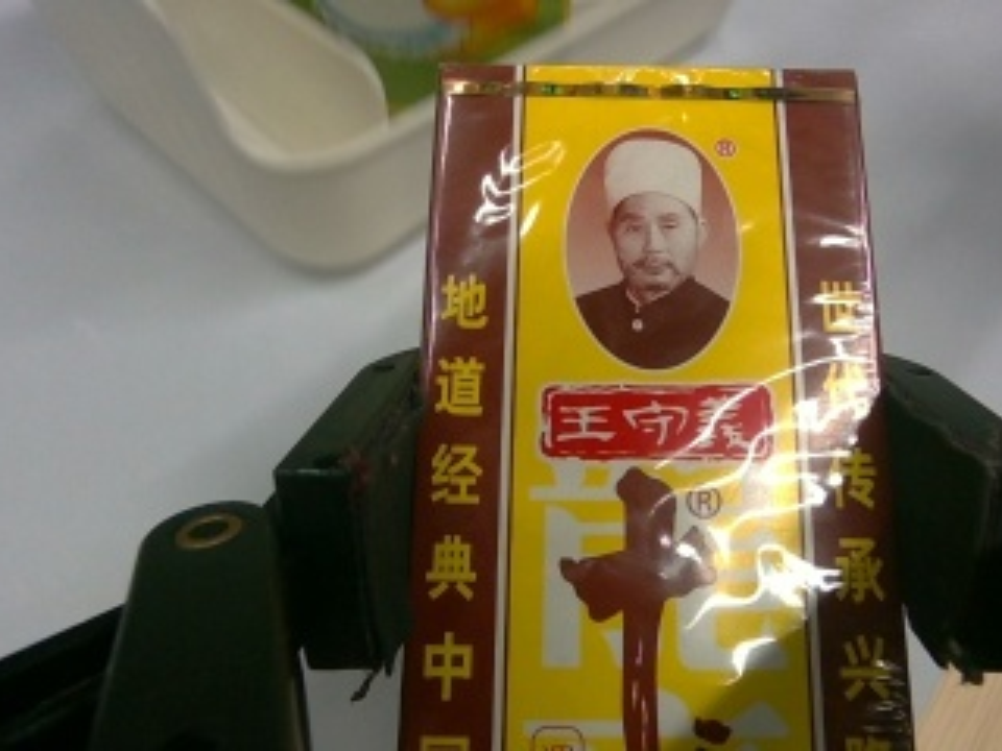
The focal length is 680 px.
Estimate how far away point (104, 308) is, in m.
0.188
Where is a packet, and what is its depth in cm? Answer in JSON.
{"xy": [655, 577], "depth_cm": 7.2}
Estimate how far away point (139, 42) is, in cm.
14.5
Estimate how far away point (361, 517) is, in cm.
6.0
